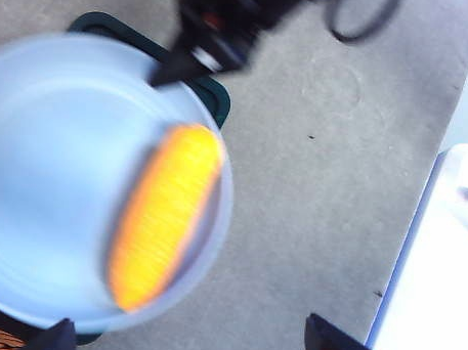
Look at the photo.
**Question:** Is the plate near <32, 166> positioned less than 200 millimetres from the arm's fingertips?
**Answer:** no

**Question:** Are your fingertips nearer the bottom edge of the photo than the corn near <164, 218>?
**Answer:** Yes.

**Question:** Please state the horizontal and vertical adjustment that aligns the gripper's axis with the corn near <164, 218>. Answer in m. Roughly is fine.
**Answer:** You'd move 0.02 metres left and 0.05 metres down.

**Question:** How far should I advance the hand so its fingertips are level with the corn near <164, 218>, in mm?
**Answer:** 226 millimetres from the fingertips.

